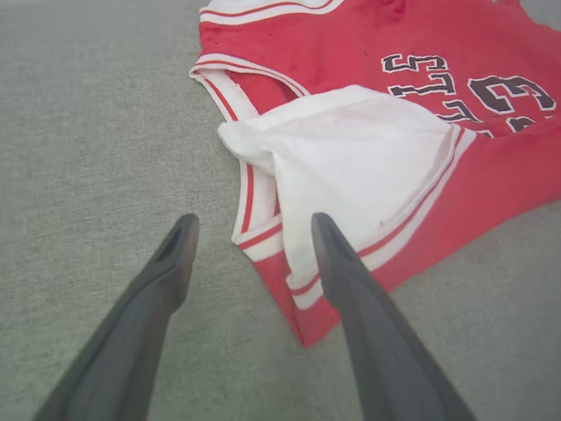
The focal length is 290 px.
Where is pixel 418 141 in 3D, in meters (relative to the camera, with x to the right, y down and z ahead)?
(0.083, -0.042, 0.175)

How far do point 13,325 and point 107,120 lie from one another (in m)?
0.132

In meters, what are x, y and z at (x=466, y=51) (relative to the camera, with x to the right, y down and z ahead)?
(0.181, -0.155, 0.277)

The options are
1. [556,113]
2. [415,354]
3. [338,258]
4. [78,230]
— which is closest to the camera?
[415,354]

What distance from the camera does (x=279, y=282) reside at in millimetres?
148

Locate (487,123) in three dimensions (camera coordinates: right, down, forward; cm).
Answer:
(15.9, -6.7, 22.1)

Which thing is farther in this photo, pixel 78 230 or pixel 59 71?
pixel 59 71

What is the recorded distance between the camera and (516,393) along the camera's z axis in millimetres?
150

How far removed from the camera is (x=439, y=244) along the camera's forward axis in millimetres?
171

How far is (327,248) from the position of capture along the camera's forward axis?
0.088 meters

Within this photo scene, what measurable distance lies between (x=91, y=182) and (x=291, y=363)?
0.493 ft

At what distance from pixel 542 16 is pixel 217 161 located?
1.582 ft

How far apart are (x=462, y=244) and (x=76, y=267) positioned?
8.63 inches

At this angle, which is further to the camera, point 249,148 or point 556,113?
point 556,113

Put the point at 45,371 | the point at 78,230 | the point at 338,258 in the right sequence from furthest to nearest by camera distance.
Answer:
the point at 78,230
the point at 45,371
the point at 338,258

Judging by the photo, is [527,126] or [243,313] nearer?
[243,313]

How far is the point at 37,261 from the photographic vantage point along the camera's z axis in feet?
0.458

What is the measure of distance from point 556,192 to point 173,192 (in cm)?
26.0

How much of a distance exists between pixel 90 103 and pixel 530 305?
12.33 inches

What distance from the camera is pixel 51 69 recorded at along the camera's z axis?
209mm

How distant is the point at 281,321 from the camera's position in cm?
14.6

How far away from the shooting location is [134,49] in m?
0.230

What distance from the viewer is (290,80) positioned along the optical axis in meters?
0.212
